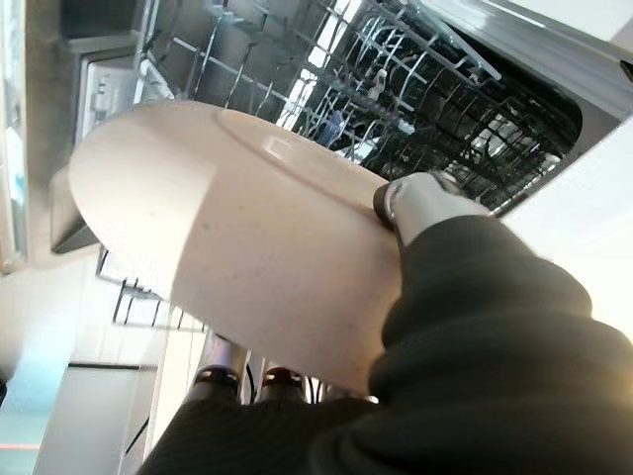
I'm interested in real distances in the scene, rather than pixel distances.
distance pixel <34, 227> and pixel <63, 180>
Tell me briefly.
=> Just about 0.074 m.
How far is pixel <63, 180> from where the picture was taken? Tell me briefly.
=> Roughly 0.370 m from the viewpoint.
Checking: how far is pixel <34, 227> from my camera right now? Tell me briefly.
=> 0.381 m.
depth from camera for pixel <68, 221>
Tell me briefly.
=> Estimated at 0.419 m.
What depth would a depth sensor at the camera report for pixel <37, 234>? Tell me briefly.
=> About 0.390 m from the camera.
